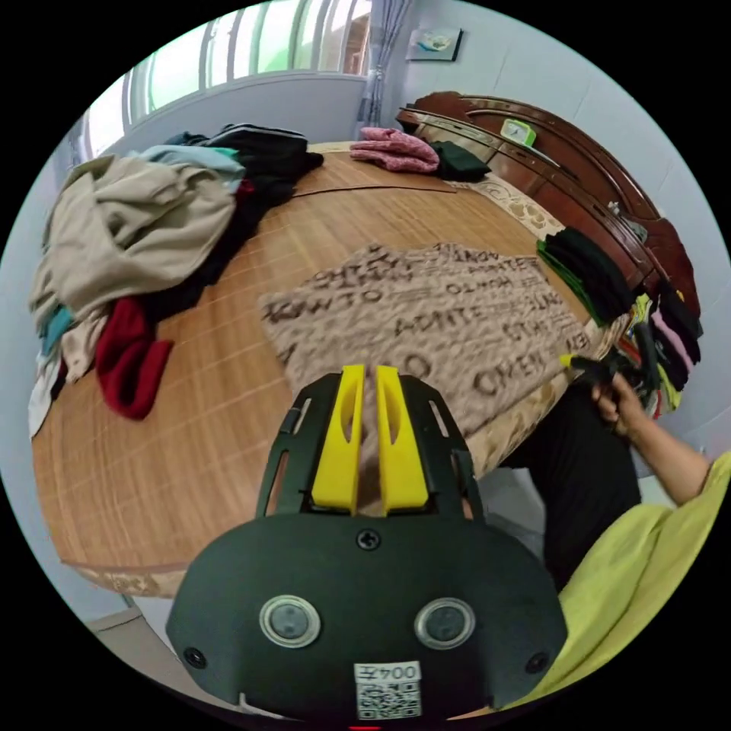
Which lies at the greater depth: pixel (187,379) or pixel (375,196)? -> Pixel (375,196).
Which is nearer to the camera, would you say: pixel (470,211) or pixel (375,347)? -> Pixel (375,347).
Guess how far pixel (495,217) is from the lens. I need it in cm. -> Roughly 78.4 cm.
